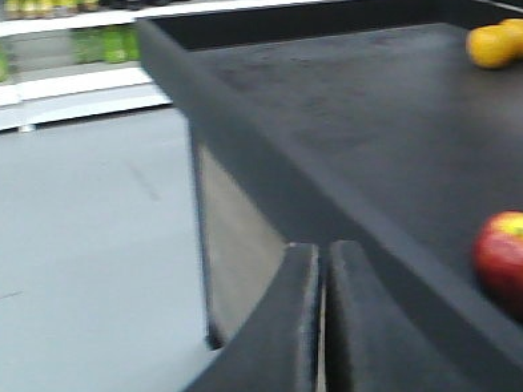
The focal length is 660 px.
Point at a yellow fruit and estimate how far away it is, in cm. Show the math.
Position in the image: (491, 49)
Opposite edges: (466, 47), (517, 47)
Apparent size = 517 − 466 = 51 px
Actual size ≈ 8.9 cm
Distance from the camera = focal length × actual size / apparent size = 660 × 8.9 / 51 = 115.2 cm
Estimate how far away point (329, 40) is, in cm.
138.3
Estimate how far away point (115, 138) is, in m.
2.65
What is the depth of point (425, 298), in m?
0.48
